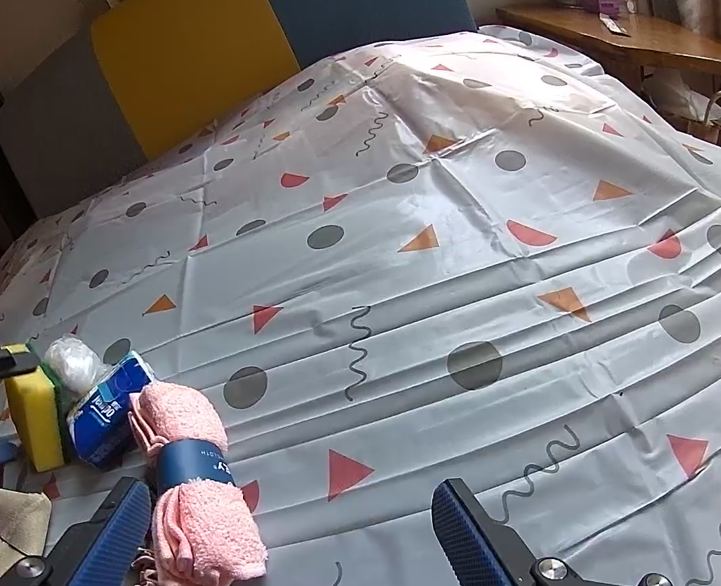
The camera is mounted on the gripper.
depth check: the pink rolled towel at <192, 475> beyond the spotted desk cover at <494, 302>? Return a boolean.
False
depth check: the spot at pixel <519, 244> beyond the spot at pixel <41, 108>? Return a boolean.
False
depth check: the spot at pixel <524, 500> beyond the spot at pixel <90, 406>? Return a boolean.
False
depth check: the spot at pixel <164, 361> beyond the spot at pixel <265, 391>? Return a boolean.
True
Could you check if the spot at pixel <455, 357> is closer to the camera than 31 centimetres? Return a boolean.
True
